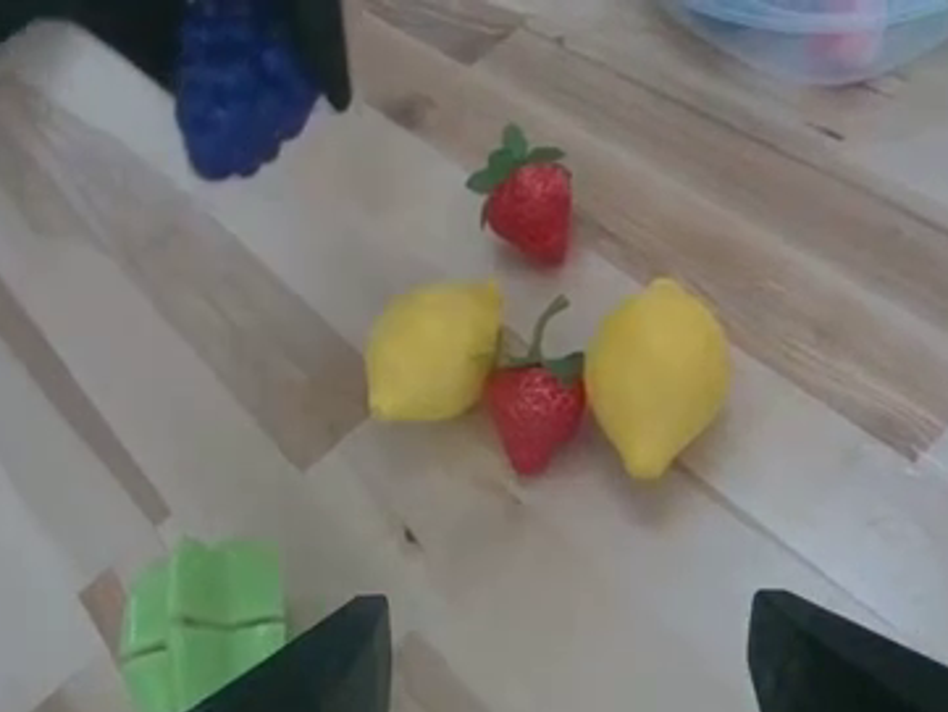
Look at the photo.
Query: Which side of the gripper, left or right, faces away from the star fruit near [203, 623] in the camera image?
Result: right
Query: Fill the blank with right or left so the sentence is incorrect for the camera view: 'The gripper is not to the ___ of the star fruit near [203, 623].'
Result: right
Query: Is the lemons near [660, 374] lost if only the left half of the frame is kept?
Result: yes
Query: With pixel columns counted from the left edge, is the lemons near [660, 374]'s column minus the centre column positive or negative?
Result: positive
